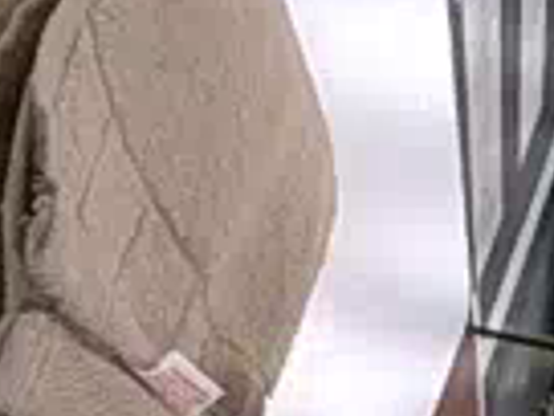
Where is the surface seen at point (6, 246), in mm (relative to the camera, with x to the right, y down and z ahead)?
(-62, 9, 196)

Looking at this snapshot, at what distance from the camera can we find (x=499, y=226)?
17.840ft

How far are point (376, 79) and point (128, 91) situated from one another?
1.034 ft

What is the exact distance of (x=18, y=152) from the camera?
0.654ft

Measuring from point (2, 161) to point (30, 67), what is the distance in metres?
0.023

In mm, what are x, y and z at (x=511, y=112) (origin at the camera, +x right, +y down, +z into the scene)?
(1242, -505, 5073)

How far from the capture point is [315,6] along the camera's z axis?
43.0 cm

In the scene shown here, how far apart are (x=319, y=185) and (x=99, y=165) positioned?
0.142m

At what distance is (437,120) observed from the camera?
672 mm

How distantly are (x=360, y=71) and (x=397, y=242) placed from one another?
175 mm

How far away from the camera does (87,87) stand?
0.219 metres

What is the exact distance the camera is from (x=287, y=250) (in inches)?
12.99

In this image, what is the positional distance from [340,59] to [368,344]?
0.240 meters

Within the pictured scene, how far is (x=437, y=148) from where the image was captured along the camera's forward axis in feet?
2.257

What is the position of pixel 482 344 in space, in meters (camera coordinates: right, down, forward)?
(1.290, 0.883, 5.805)

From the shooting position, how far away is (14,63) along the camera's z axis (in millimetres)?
204

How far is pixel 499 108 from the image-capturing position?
4844 millimetres
